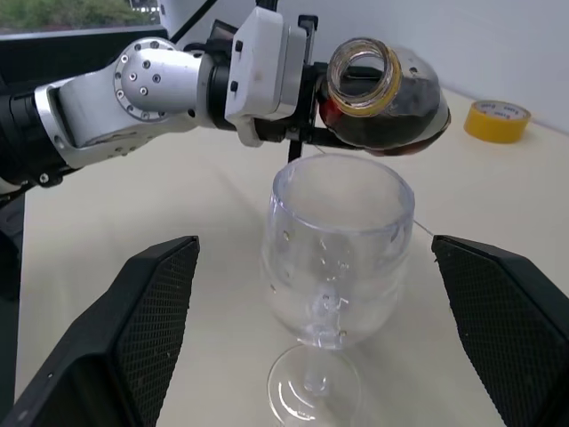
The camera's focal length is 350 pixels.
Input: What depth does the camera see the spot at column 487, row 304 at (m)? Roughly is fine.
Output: around 0.08 m
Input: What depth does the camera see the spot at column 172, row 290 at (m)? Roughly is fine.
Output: around 0.08 m
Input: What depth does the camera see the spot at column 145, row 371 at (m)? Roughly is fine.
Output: around 0.07 m
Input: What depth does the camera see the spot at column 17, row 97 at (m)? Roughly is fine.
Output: around 0.24 m
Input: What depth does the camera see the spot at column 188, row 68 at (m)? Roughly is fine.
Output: around 0.23 m
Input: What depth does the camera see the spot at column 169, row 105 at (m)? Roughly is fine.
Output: around 0.23 m
